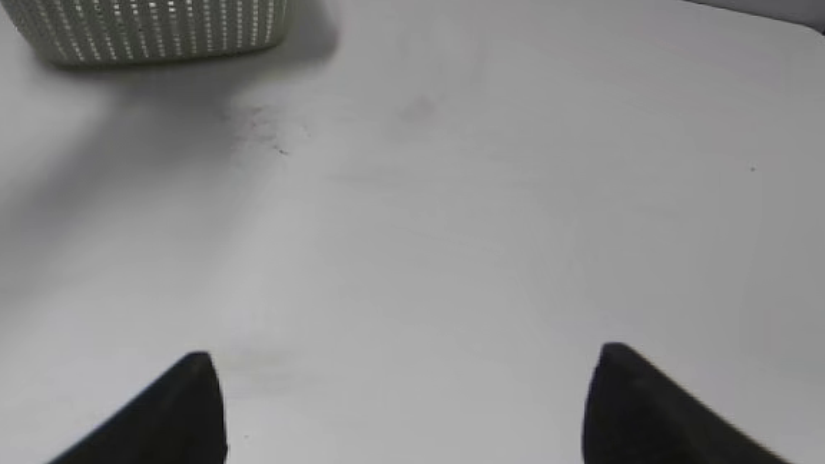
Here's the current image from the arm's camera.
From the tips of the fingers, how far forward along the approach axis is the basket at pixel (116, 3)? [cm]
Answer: 37.0 centimeters
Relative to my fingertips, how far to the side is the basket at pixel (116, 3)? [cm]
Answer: 17.4 centimeters left
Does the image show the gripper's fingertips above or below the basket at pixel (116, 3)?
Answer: below
